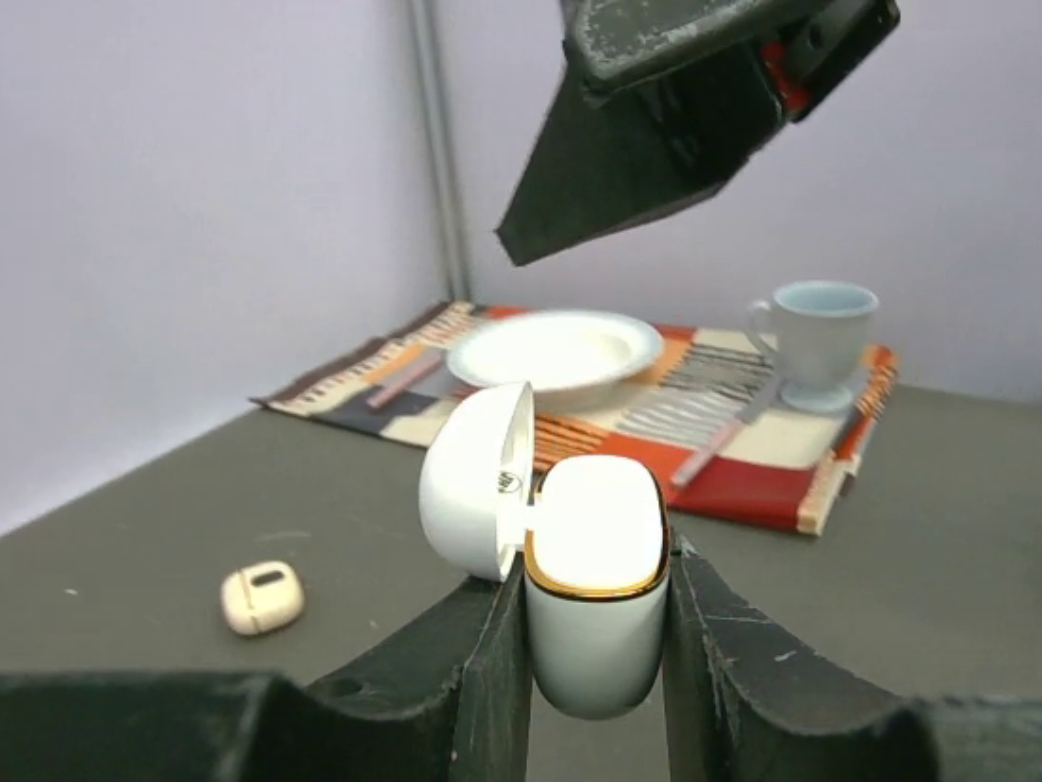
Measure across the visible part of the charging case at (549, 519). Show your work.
Actual span: about 5.3 cm
Edge pixels: (461, 402), (658, 665)
Span in the image = sqrt((658 - 461)^2 + (665 - 402)^2) = 329 px
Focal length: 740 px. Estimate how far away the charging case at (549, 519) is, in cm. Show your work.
Depth = focal length * actual span / span in the image = 740 * 5.3 / 329 = 11.9 cm
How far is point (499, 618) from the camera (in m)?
0.099
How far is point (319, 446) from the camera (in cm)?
65.1
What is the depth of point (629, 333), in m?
0.751
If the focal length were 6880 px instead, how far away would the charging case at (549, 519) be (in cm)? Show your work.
Depth = focal length * actual span / span in the image = 6880 * 5.3 / 329 = 110.8 cm
